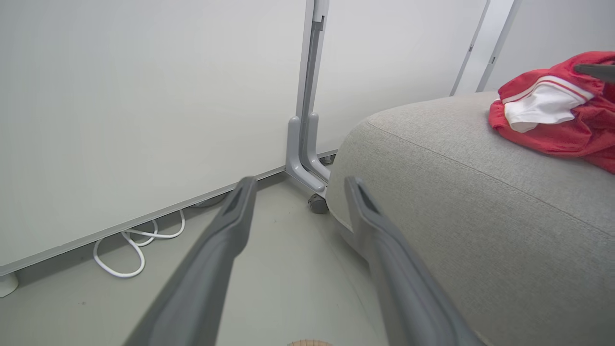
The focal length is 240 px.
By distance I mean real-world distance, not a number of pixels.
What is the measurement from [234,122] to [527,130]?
1.828 ft

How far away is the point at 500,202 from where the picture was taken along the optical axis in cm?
29.2

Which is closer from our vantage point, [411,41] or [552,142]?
[552,142]

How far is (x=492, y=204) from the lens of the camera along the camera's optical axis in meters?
0.296

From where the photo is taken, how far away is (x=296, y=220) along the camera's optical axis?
680 mm

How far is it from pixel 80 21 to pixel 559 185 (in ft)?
2.250

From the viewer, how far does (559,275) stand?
0.814 feet

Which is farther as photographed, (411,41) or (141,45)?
(411,41)

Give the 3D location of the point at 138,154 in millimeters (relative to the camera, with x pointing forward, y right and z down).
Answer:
(461, -338, -21)

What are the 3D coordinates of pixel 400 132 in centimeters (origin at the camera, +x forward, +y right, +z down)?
(40.8, 16.1, -5.7)

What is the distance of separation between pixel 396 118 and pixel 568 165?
25.1 cm

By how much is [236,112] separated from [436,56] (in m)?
1.000

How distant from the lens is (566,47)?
935 millimetres

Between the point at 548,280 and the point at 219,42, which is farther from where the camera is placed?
the point at 219,42

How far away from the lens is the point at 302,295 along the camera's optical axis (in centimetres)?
49.4

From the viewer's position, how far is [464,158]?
336 millimetres

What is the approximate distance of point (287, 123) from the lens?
2.288 ft

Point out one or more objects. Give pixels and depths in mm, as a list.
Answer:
- white panel (397,51): 877 mm
- pale floor (288,288): 505 mm
- grey woven-fabric couch seat (456,207): 326 mm
